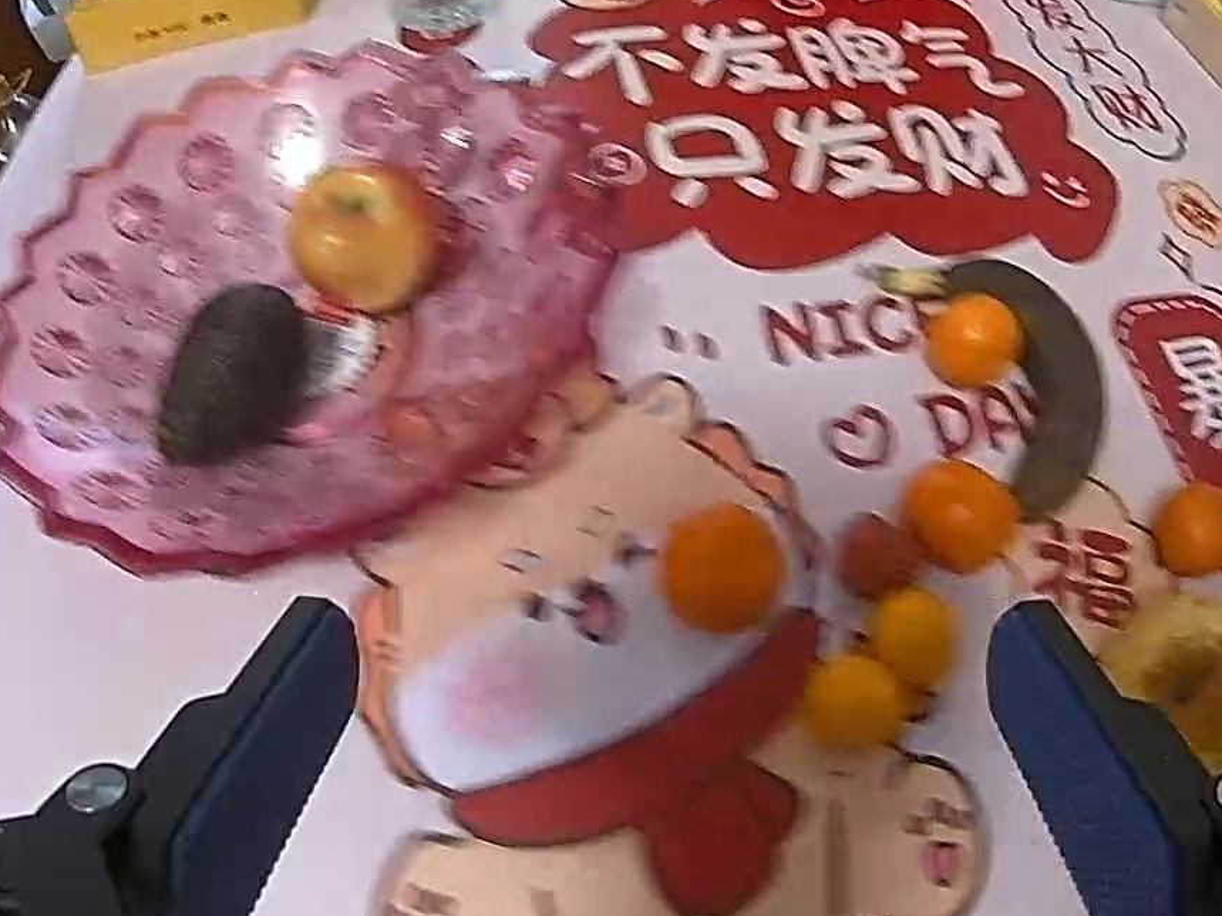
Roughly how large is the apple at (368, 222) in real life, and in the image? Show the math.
Real span ≈ 6.3 cm
Endpoints: (345, 308), (384, 164)
Span in the image = sqrt((384 - 345)^2 + (308 - 164)^2) = 149 px
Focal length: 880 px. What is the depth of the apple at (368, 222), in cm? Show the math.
Depth = focal length * real span / span in the image = 880 * 6.3 / 149 = 37.2 cm
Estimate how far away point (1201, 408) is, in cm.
36.9
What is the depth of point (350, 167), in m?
0.35
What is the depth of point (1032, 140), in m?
0.48
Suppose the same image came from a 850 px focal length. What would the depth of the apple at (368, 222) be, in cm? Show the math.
Depth = focal length * real span / span in the image = 850 * 6.3 / 149 = 35.9 cm
